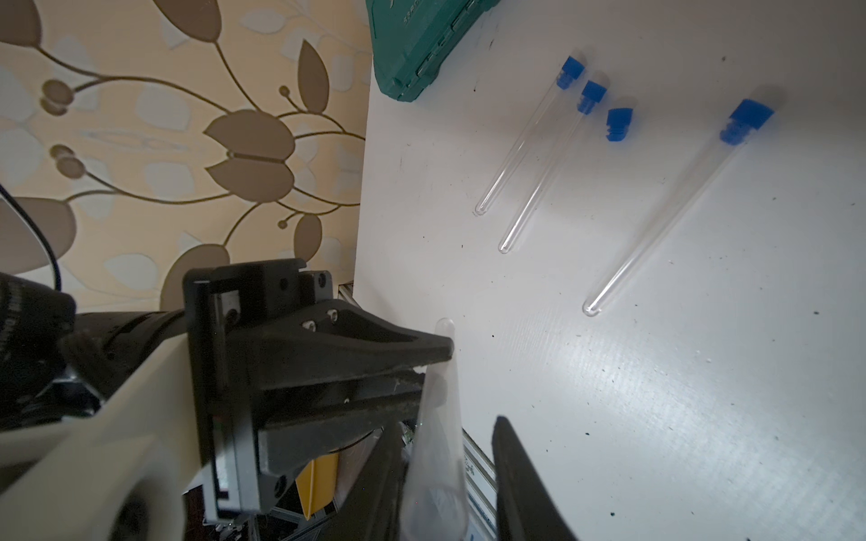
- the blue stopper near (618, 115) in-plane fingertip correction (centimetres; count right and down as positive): +13.0, -8.0
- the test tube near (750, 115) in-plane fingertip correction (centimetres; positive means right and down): +17.5, -8.2
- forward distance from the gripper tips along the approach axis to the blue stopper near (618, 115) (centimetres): 18.7
